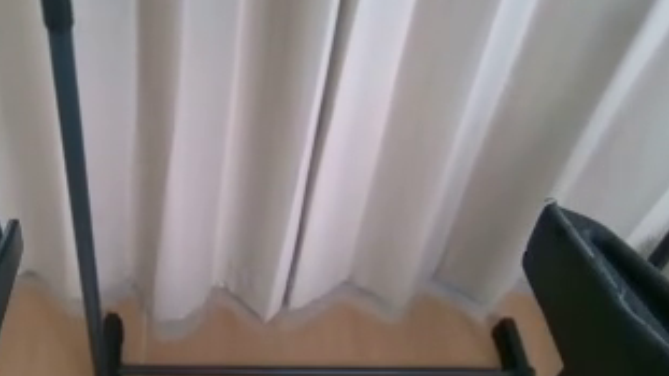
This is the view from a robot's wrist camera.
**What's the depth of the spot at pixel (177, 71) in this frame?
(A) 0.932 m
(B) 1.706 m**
A

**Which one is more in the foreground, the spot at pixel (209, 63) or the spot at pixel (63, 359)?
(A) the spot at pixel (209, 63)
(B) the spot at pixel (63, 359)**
A

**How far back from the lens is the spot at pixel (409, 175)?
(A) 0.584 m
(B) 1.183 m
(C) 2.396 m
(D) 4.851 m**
B

